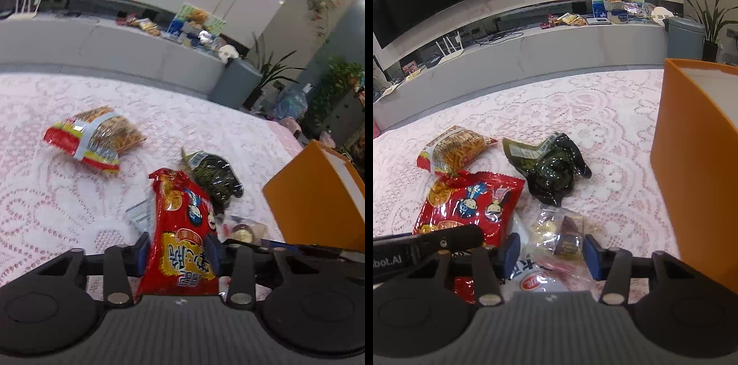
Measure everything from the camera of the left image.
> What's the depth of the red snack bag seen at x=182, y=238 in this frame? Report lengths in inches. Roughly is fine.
5 in
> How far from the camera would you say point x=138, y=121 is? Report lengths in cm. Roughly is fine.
27 cm
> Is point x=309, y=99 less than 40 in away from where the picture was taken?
no
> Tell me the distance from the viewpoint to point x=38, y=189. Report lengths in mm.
151 mm
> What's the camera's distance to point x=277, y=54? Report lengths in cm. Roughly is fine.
156 cm
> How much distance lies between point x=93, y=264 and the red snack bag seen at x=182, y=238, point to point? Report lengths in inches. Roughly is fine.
2 in
